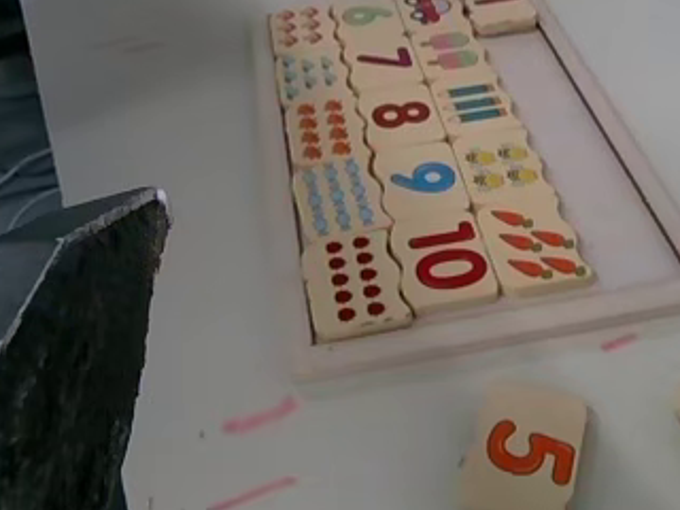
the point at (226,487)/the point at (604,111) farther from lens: the point at (604,111)
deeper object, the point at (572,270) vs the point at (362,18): the point at (362,18)
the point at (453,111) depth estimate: 0.301 metres
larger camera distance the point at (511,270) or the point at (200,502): the point at (511,270)
